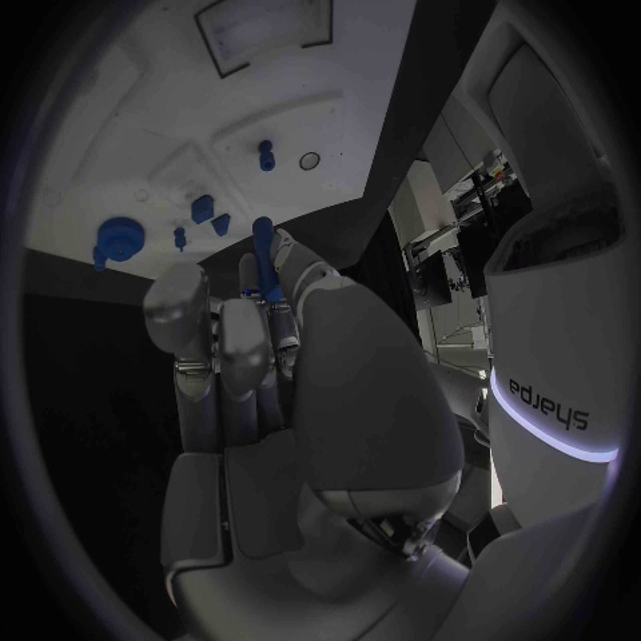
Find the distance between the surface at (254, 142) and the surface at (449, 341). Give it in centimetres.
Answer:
around 441.3 cm
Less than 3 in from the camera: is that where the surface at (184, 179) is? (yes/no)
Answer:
no
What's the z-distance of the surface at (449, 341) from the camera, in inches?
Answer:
around 130.5 in
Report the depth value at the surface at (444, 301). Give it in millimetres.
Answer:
around 1250 mm
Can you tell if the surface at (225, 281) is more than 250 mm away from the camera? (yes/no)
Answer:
yes
